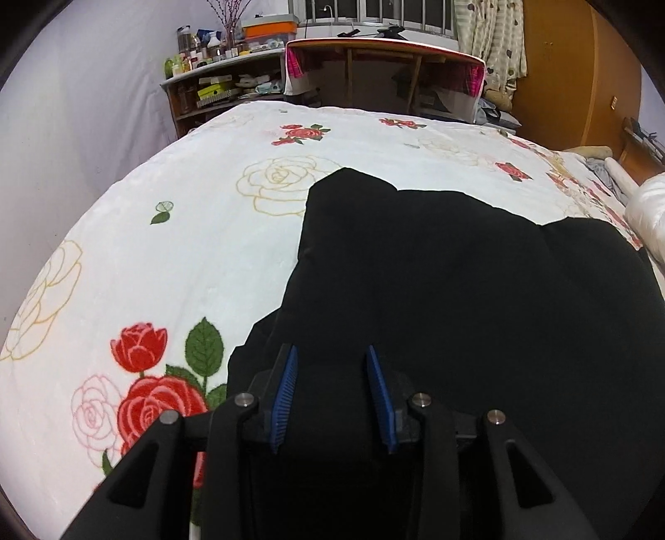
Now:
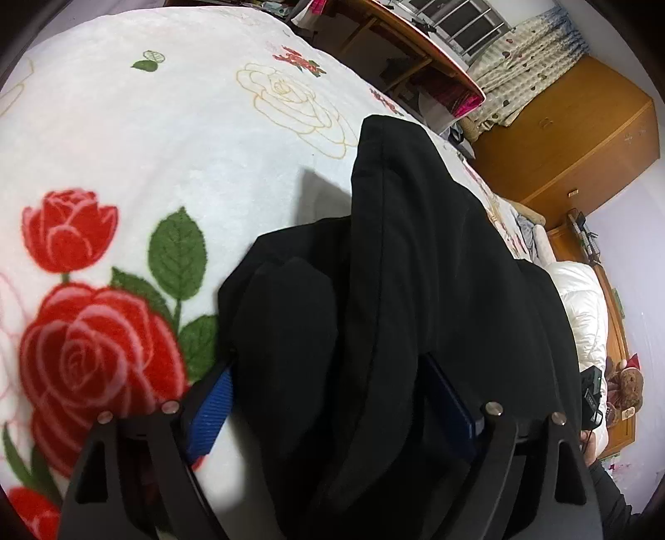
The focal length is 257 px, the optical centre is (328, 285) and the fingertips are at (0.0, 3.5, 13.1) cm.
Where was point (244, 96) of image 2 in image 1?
[245, 203]
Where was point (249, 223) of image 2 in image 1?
[254, 313]
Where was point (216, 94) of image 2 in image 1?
[222, 214]
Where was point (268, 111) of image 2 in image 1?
[267, 207]
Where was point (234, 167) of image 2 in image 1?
[241, 271]
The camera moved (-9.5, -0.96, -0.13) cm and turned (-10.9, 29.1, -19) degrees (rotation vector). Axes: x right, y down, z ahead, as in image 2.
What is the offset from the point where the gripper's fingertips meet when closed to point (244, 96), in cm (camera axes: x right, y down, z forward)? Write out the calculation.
Match in image 1: (245, 203)
Lens distortion: too large to triangulate
Estimated depth ≈ 19.0 cm
Right of the camera ≈ -8.2 cm
Down from the camera ≈ -18.4 cm
Offset = (right, down, depth) − fingertips = (-8.2, -18.4, 19.0) − (0.0, 3.5, 13.1) = (-8.2, -21.9, 5.9) cm
Between the fingers? no
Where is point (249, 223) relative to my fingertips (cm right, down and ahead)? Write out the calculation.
Match in image 1: (254, 313)
Lens distortion: small
With the camera's turn undone = (254, 313) rotated by (10.9, -29.1, 19) degrees = (72, 202)
Shift in x = 72 − 249 = -177 px
Pixels from centre = 72 − 328 = -256 px
Depth = (focal length × move right − pixels from centre × move ahead) ÷ shift = (257 × (-9.5) − (-256) × (-0.13)) ÷ (-177) = (-2441.5 − 33.28) ÷ (-177) = -2474.78 ÷ (-177) = 14.0 cm
Right of the camera ≈ -4.5 cm
Down from the camera ≈ -3.6 cm
Offset = (right, down, depth) − fingertips = (-4.5, -3.6, 14.0) − (0.0, 3.5, 13.1) = (-4.5, -7.1, 0.9) cm
Between the fingers? no
